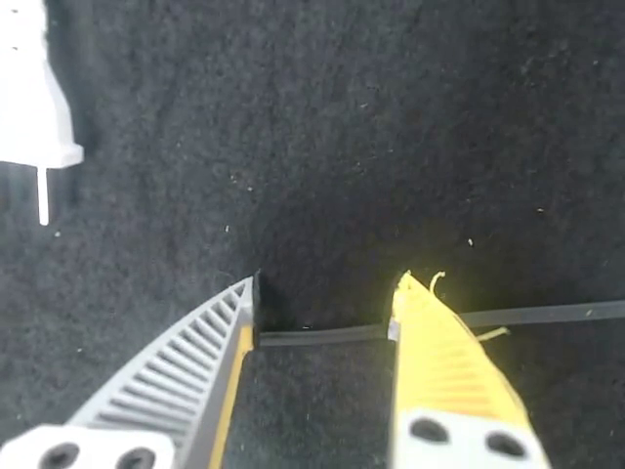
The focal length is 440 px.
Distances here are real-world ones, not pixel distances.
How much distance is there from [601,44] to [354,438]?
0.426 ft

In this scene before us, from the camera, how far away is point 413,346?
97 mm

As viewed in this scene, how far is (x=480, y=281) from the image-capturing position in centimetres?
12.7

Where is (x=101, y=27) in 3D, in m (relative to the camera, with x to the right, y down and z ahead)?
(-0.048, -0.048, 0.107)

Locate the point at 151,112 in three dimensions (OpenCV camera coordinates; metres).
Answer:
(-0.037, -0.029, 0.112)

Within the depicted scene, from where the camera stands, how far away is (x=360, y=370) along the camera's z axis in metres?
0.133

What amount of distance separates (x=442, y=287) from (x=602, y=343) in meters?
0.053

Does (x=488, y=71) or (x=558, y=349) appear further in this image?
(x=558, y=349)

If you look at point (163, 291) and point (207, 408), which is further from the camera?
point (163, 291)

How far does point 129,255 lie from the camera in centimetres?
12.1

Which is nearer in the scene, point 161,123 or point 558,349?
point 161,123

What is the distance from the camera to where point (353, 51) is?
0.111 metres

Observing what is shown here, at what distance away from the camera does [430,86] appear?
11.3cm

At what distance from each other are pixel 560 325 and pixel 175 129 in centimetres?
12.2

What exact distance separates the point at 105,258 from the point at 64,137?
0.034 metres

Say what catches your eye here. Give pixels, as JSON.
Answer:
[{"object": "thin black cable", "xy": [322, 335]}]

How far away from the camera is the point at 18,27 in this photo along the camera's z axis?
0.319ft

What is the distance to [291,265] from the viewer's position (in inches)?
4.88
